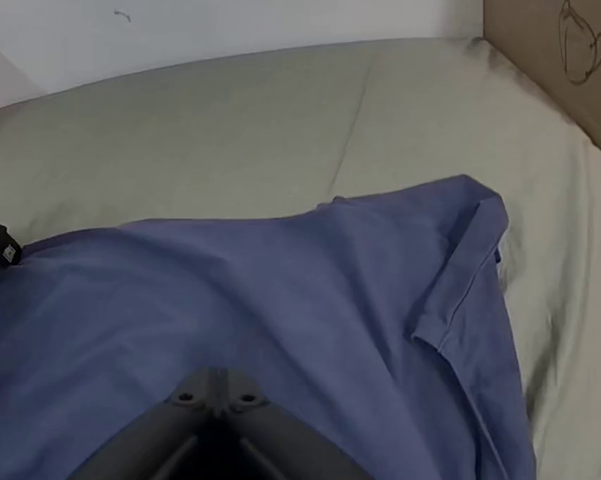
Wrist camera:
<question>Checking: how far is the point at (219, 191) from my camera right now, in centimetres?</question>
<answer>Roughly 46.0 centimetres.</answer>
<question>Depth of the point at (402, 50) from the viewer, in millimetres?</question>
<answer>Roughly 808 millimetres.</answer>
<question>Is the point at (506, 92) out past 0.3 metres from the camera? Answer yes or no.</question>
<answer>Yes.</answer>
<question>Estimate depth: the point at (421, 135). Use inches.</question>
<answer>Roughly 20.2 inches.</answer>
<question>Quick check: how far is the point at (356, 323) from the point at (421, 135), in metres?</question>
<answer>Roughly 0.326 metres.</answer>
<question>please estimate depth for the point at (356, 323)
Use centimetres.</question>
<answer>Roughly 28.1 centimetres.</answer>
